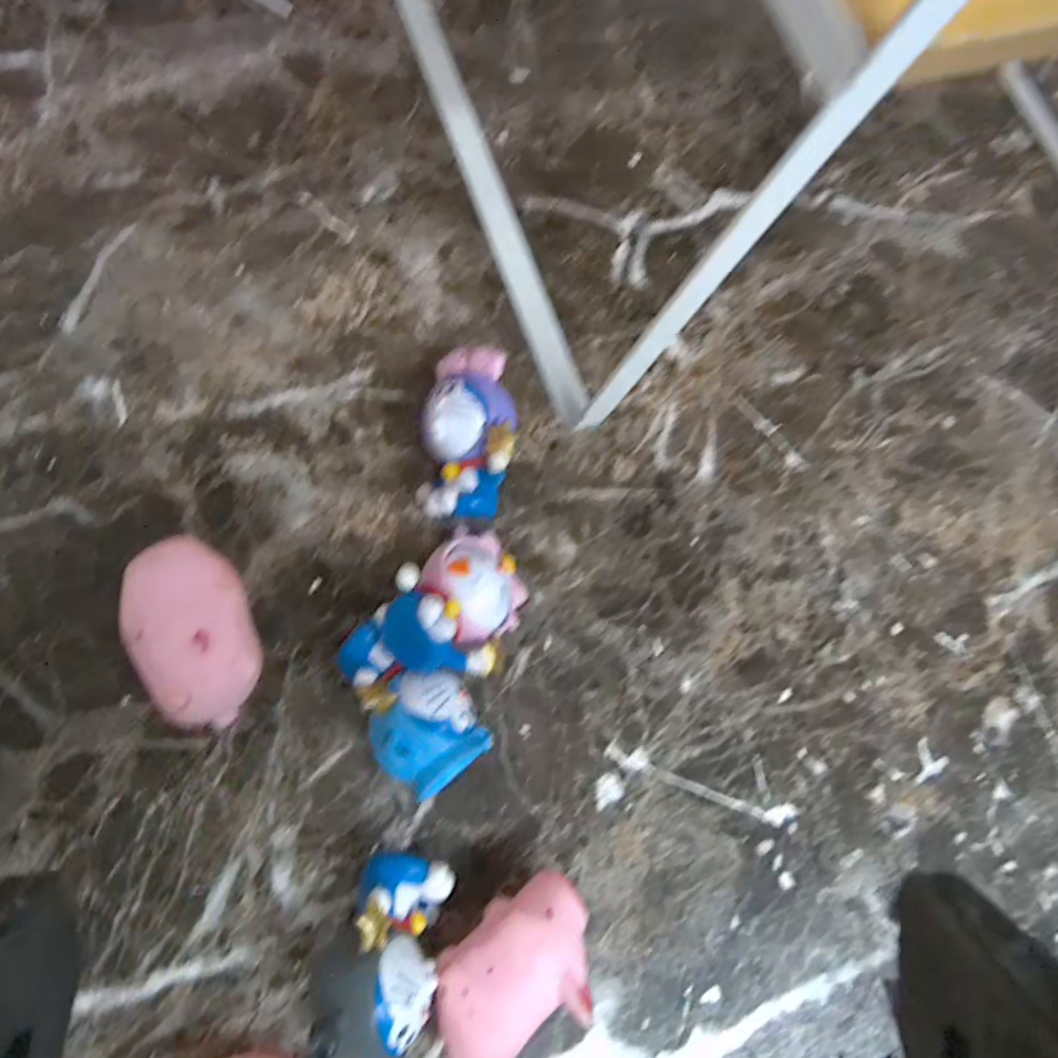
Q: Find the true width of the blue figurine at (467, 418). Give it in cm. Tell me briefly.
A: The blue figurine at (467, 418) has a width of 2.9 cm.
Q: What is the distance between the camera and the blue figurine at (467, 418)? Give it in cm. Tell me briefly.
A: The blue figurine at (467, 418) has a depth from the camera of 26.2 cm.
